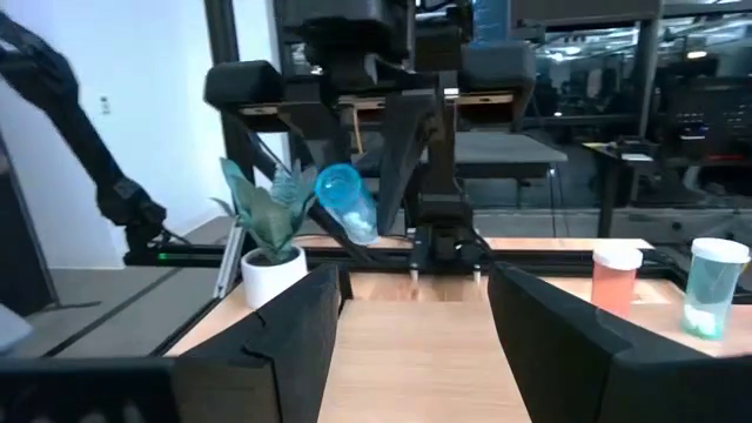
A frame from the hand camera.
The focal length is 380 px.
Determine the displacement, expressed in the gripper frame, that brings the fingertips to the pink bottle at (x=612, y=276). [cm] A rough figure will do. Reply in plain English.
13 cm to the right, 7 cm down and 11 cm forward to get there.
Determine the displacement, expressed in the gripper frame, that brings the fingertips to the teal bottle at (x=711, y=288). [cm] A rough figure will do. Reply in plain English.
20 cm to the right, 8 cm down and 11 cm forward to get there.
